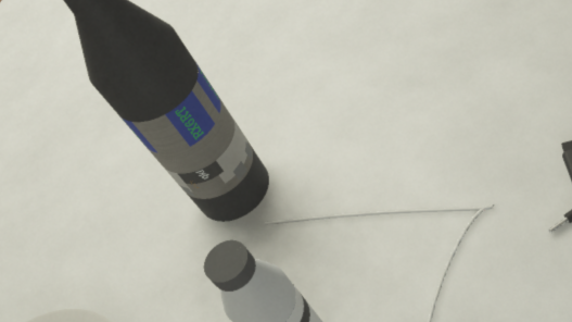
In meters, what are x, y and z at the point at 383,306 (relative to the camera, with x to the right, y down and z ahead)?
(0.079, 0.117, 0.533)

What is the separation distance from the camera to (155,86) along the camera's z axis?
20.36 inches

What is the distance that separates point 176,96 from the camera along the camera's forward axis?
0.532 meters

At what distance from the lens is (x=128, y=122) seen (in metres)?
0.550

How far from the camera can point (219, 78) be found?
2.564 feet

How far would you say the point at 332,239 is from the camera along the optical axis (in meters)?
0.590

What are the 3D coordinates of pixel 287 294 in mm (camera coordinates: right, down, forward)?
(1, 89, 447)

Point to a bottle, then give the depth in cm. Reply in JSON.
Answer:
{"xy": [151, 81], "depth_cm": 51.3}

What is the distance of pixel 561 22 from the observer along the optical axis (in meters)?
0.644

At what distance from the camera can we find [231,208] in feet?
2.075

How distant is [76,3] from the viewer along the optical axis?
1.579 ft
